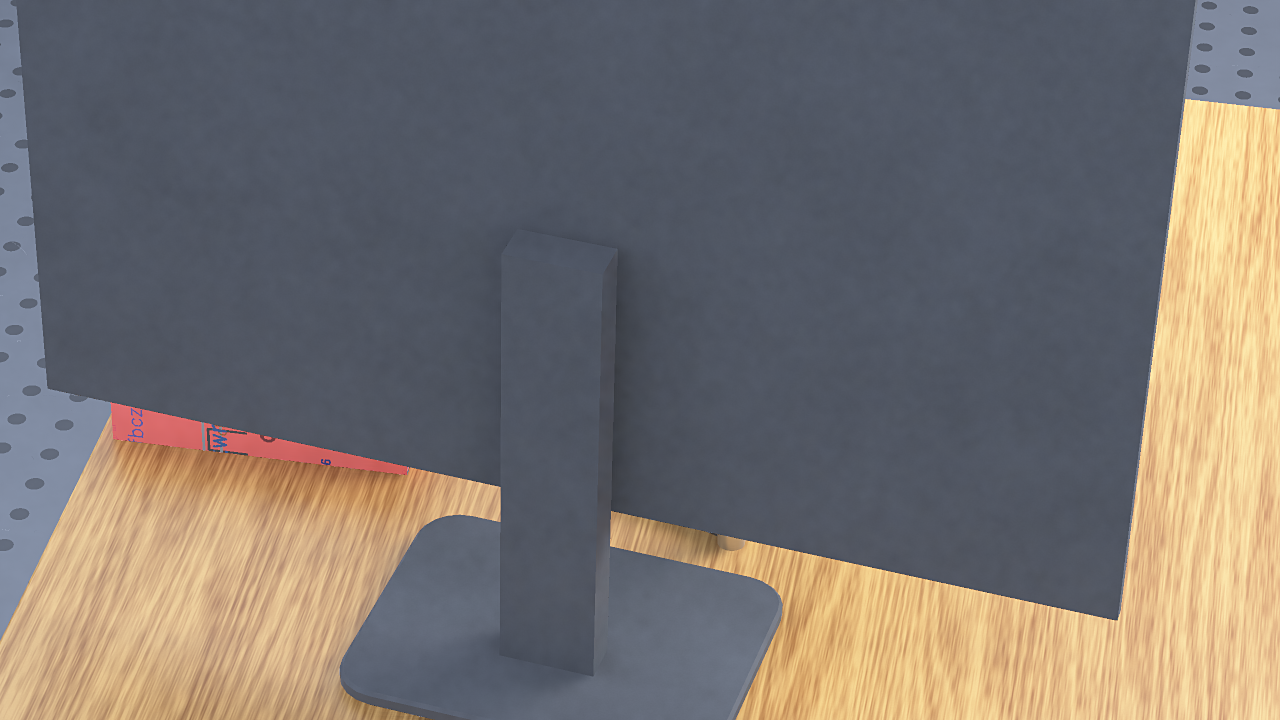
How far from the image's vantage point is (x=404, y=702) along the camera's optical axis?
2103mm

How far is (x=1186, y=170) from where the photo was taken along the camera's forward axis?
2.58 metres

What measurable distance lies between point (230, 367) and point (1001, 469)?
0.44 m

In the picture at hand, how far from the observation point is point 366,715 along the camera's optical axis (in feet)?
6.91

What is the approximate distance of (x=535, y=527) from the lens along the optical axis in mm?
2075

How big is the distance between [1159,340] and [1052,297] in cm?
51.2

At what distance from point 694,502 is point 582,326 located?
135 mm

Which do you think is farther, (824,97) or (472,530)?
(472,530)

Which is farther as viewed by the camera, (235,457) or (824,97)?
(235,457)

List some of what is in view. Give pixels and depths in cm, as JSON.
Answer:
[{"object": "monitor", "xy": [630, 295], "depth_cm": 200.1}]

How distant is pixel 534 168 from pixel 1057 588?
35.5 cm

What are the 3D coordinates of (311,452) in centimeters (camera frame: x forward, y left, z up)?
(228.5, 19.6, -5.5)

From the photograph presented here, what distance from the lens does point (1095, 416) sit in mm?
1952

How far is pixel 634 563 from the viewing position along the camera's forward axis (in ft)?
7.24

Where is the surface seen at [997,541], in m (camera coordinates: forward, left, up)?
(2.016, -0.188, -0.096)

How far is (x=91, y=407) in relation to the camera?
3.45 meters

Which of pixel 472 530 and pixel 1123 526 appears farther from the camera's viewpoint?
pixel 472 530

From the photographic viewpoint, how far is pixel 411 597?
85.63 inches
